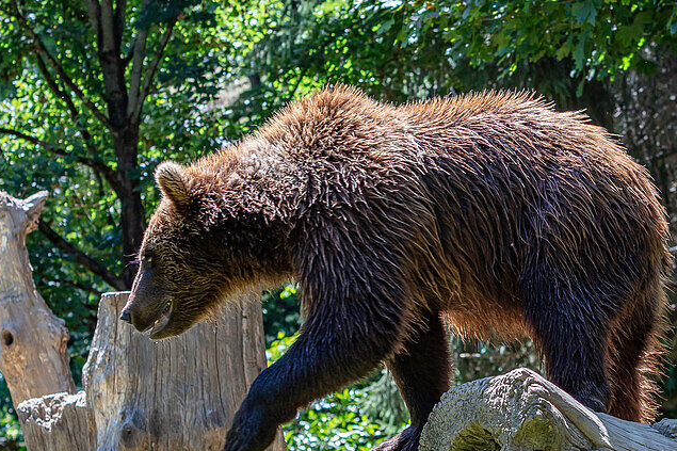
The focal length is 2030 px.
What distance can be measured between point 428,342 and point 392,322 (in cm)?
117

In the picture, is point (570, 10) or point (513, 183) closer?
point (513, 183)

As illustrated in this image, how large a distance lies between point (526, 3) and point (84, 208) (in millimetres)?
11652

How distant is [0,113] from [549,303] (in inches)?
695

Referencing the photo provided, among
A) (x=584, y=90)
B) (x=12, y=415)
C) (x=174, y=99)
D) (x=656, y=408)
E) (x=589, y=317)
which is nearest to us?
(x=589, y=317)

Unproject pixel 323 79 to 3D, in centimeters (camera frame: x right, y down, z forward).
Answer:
(-14, -141, 1955)

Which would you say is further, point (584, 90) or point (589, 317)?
point (584, 90)

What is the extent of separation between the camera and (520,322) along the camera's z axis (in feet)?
23.6

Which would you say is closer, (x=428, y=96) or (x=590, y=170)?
(x=590, y=170)

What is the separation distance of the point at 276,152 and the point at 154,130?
14.1m

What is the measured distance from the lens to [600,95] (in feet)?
56.2

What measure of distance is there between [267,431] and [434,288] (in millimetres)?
898

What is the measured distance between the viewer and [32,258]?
730 inches

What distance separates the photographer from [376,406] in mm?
18621

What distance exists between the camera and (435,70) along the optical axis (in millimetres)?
17702

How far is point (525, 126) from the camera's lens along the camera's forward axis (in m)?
7.08

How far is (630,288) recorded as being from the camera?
6.73 meters

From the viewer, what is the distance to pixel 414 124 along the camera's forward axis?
7302 mm

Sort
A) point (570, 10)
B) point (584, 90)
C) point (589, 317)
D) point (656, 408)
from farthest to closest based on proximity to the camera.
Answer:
point (584, 90) → point (570, 10) → point (656, 408) → point (589, 317)

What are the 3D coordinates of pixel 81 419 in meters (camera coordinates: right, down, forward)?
(-1.19, 0.90, 9.34)

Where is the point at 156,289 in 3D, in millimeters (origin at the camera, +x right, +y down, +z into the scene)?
(-664, 233, 7380)

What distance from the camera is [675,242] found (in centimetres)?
1798

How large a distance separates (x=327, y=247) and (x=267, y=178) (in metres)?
0.59
